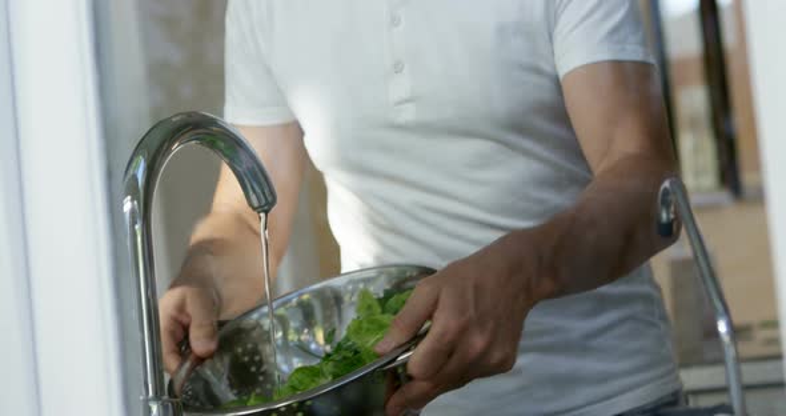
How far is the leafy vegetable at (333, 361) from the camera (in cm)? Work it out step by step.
Edges: (227, 405), (410, 289)
Real size ≈ 20.8 cm
Size in the image = √((410 - 227)² + (405 - 289)²) = 217 px
Focal length ≈ 1860 px
Depth = focal length × real size / size in the image = 1860 × 20.8 / 217 = 178.3 cm
